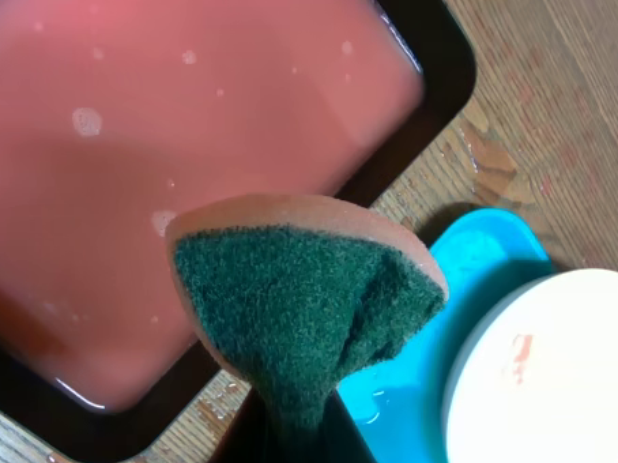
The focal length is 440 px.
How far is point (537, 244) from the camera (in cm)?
28.7
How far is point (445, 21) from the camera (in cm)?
22.3
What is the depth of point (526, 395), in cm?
30.8
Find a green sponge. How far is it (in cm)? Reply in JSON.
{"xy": [312, 298], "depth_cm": 7.4}
